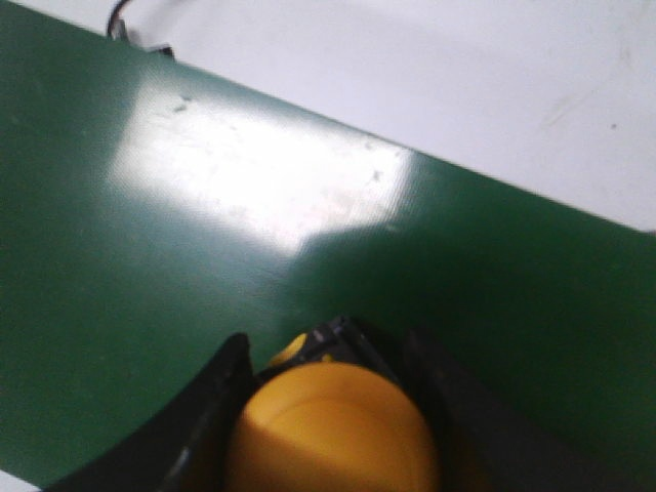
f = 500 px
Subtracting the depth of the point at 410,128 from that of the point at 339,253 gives -0.066 m.
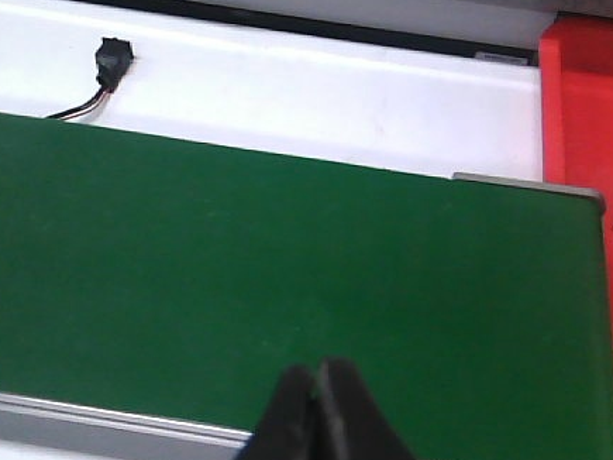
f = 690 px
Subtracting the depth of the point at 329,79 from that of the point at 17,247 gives -0.162 m.
